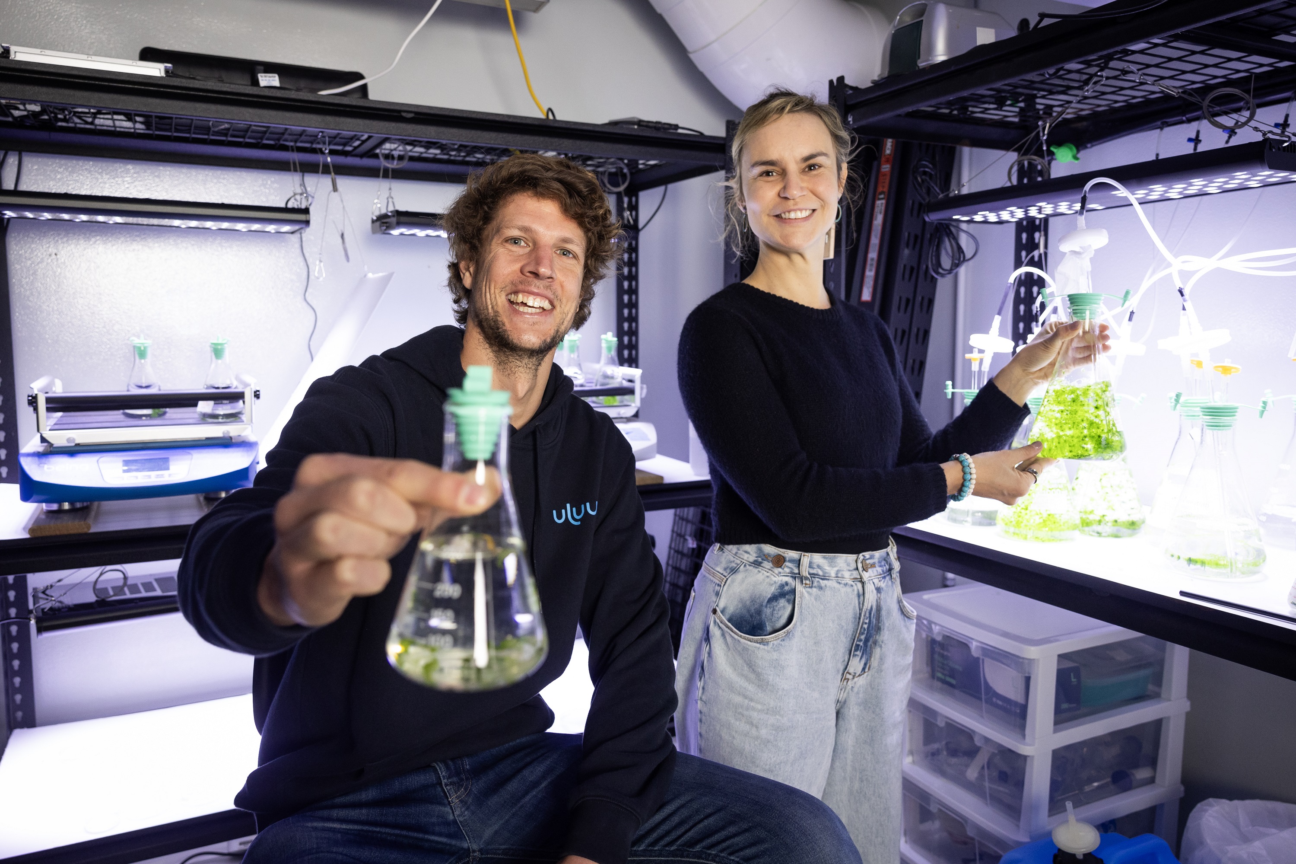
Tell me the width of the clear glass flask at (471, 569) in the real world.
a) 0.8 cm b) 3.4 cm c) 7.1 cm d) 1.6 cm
c)
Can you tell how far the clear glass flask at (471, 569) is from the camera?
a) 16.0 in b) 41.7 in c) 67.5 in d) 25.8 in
d)
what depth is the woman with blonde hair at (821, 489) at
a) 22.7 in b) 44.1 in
b)
